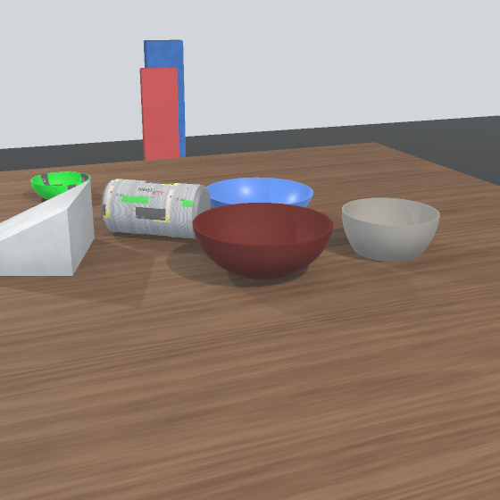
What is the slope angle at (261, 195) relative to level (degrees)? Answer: 50°
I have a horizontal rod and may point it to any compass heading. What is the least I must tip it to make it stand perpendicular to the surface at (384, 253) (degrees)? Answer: 27°
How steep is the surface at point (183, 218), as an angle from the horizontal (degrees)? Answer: 88°
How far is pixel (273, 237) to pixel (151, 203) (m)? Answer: 0.151 meters
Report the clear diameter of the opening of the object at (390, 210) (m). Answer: 0.108 meters
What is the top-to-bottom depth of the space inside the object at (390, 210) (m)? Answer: 0.046 meters
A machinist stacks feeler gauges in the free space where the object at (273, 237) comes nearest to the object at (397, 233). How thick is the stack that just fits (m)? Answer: 0.030 meters
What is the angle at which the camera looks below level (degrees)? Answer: 20°
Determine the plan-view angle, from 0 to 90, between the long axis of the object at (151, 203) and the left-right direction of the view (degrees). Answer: 13°
